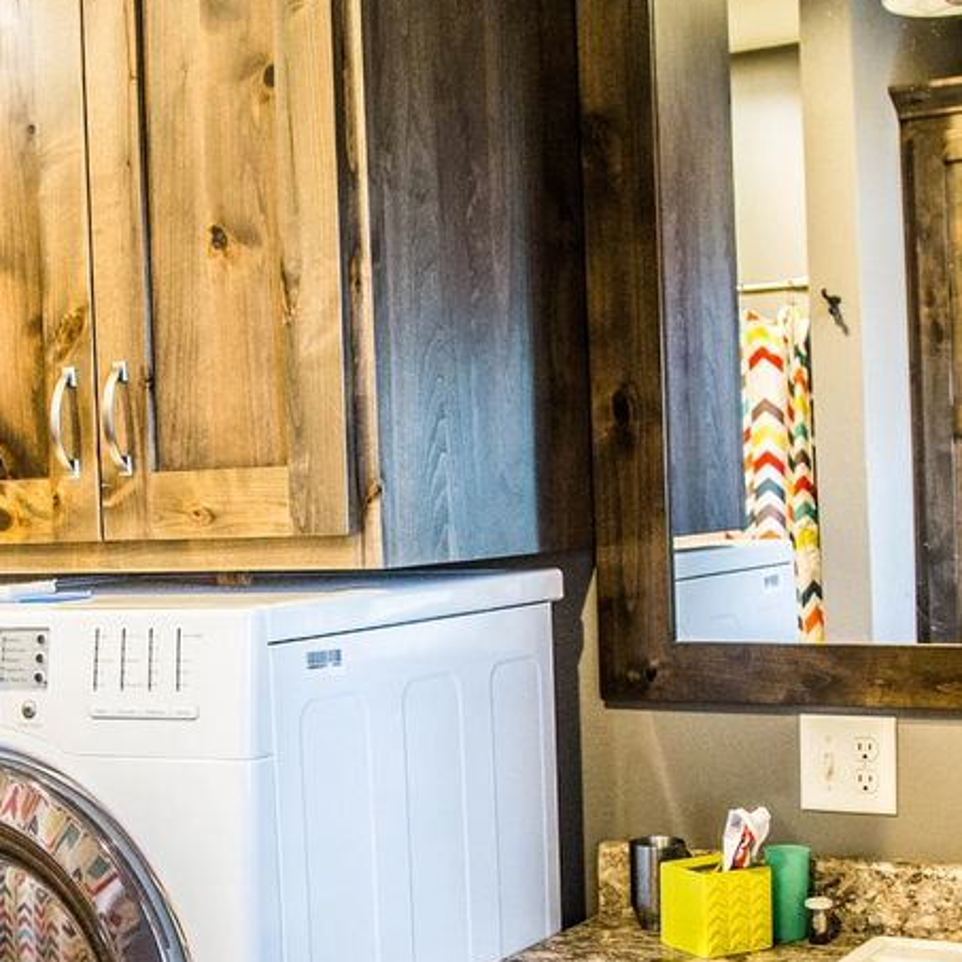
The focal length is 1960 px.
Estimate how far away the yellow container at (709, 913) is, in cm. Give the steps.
Endpoints: (658, 903), (774, 903)
Real size: about 12.9 cm
Size in the image = 774 - 658 = 116 px
Depth = focal length * real size / size in the image = 1960 * 12.9 / 116 = 218.0 cm
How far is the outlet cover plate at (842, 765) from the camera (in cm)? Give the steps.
Endpoints: (847, 715), (847, 814)
Real size: about 11.4 cm
Size in the image = 814 - 715 = 99 px
Depth = focal length * real size / size in the image = 1960 * 11.4 / 99 = 225.7 cm
